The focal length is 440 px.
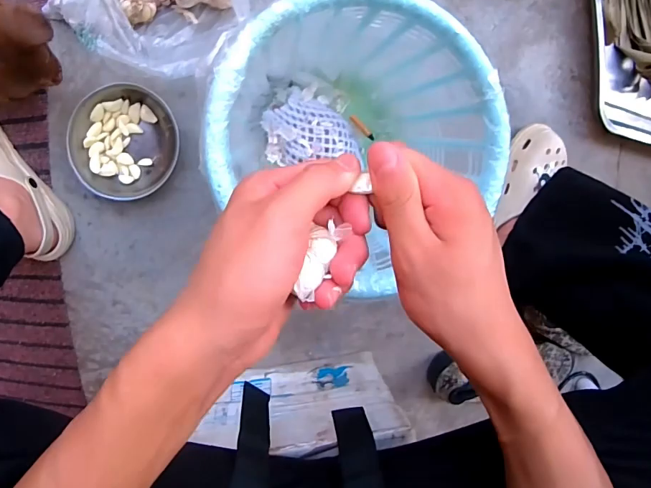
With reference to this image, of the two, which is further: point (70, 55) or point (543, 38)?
point (543, 38)

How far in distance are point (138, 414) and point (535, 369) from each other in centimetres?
20.3

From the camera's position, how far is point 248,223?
191 mm

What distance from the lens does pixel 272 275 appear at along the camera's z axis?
0.627 ft

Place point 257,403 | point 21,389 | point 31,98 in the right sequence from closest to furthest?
point 257,403 → point 31,98 → point 21,389

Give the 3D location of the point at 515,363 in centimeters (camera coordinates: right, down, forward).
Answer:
(10.0, 6.2, 20.8)

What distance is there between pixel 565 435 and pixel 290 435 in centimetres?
31.6

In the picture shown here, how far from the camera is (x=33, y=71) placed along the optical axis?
343mm

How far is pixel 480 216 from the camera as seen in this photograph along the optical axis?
0.209 metres

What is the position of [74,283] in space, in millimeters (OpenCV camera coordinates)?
(-342, 62, 538)

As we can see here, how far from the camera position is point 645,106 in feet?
2.210

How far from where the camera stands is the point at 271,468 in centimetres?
33.7

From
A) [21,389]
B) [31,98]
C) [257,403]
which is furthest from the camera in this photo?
[21,389]

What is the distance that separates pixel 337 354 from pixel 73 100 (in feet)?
1.653

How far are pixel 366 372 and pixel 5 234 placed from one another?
1.551 ft

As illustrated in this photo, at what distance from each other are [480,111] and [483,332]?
222mm

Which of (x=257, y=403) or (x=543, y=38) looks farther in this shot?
(x=543, y=38)

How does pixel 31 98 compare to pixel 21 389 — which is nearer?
pixel 31 98

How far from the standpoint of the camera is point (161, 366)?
184mm

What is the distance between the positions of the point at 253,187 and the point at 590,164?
26.01 inches

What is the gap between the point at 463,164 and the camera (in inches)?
15.52

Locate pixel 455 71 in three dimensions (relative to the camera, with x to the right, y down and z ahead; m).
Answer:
(0.118, -0.145, 0.352)

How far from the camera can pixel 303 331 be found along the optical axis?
23.68 inches
